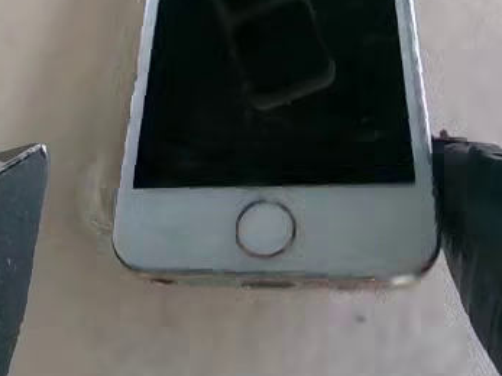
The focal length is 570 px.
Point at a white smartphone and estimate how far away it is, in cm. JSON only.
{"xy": [278, 161], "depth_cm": 10.2}
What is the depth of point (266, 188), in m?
0.10
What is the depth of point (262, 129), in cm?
10.6
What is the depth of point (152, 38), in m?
0.12
